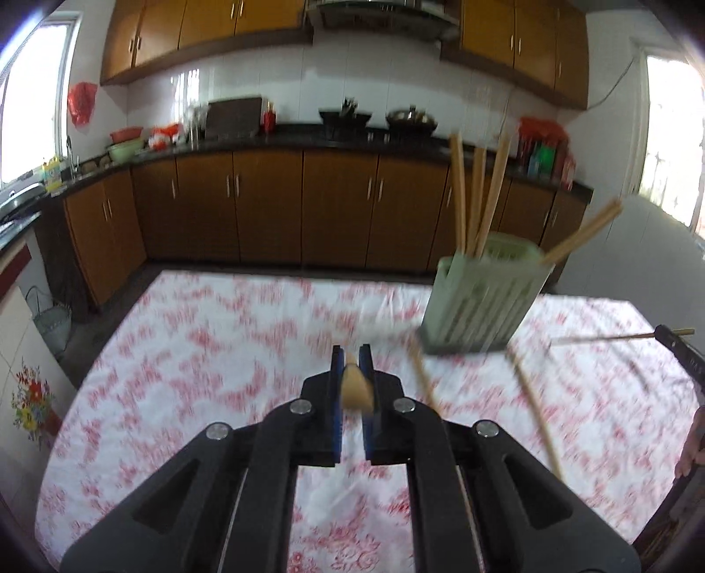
Q: Work out whether the green holder seen at (x=480, y=300) or the point at (x=237, y=139) is the more distant one.
A: point at (x=237, y=139)
Q: What depth would a depth sensor at the camera report for the point at (x=328, y=271)? [centimetres] A rough figure will do. Digits only.
A: 158
Q: From the camera, how far is the point at (x=423, y=293)? [centimetres] A rough figure will do. Digits only.
A: 42
Q: Seen from the camera, which is farther off, the point at (x=343, y=132) or the point at (x=156, y=445)?
A: point at (x=343, y=132)
Q: camera to the point at (x=248, y=431) distance pls
[centimetres] A rough figure will do. Digits only.
A: 7
Q: Work out how far the point at (x=362, y=157) is from the camera's viewpoint. [centimetres] A rough figure will do. Digits only.
A: 120
